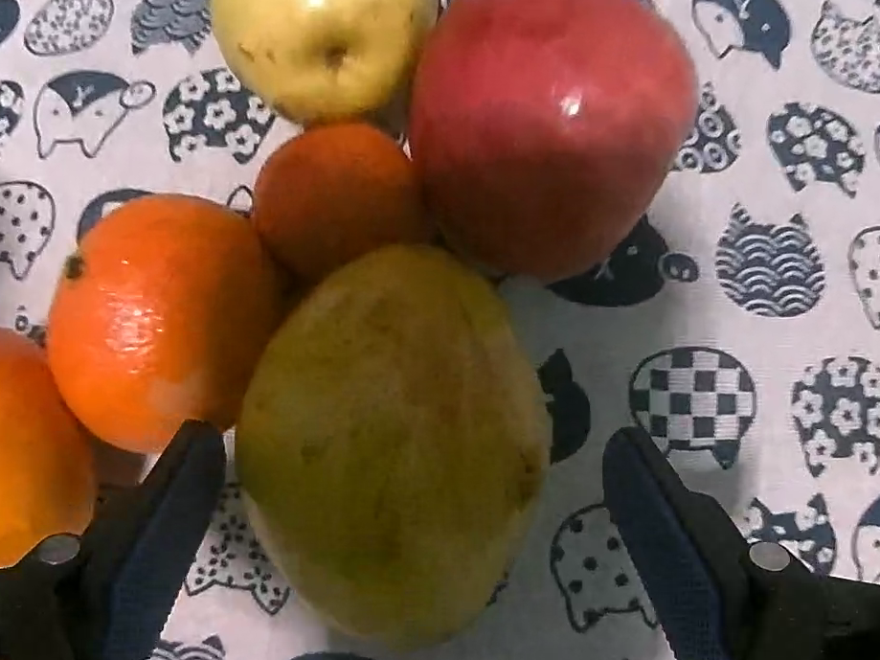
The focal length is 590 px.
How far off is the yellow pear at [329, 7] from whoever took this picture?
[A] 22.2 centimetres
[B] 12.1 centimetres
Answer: [B] 12.1 centimetres
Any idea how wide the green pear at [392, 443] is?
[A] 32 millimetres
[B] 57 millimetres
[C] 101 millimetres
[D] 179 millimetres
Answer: [B] 57 millimetres
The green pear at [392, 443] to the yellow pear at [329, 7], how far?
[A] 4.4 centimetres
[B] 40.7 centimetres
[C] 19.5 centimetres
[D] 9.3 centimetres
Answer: [D] 9.3 centimetres
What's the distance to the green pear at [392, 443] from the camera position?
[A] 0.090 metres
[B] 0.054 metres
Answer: [A] 0.090 metres
